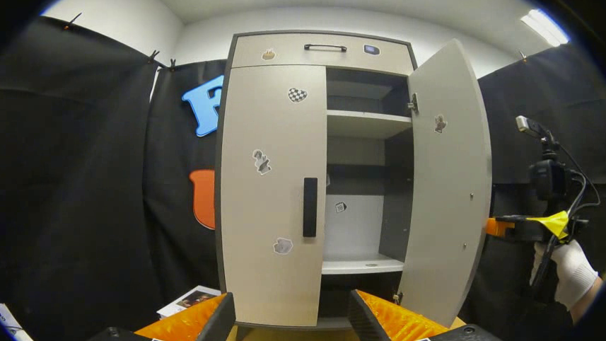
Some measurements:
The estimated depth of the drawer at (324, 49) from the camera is 531 mm.
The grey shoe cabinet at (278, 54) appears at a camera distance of 526 mm.
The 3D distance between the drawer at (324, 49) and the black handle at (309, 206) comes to 471 mm.
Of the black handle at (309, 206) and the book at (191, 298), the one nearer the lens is the black handle.
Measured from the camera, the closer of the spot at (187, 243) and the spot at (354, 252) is the spot at (354, 252).
